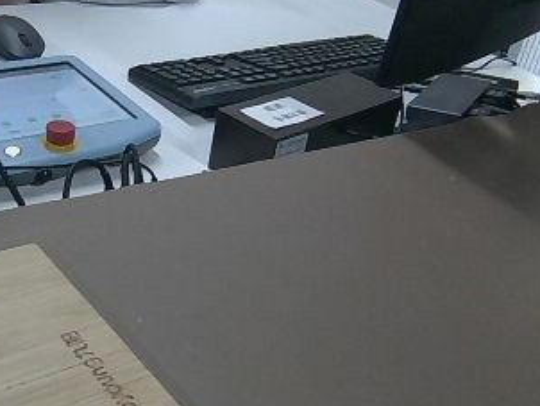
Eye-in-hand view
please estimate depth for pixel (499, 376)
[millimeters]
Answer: 504 mm.
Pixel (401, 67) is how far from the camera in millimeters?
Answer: 796 mm.
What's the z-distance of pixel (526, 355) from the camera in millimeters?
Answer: 529 mm.
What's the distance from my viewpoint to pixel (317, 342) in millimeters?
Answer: 497 mm.
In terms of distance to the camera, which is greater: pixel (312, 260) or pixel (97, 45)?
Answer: Pixel (97, 45).
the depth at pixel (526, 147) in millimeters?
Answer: 817 mm.
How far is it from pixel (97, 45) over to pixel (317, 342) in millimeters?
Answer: 754 mm.
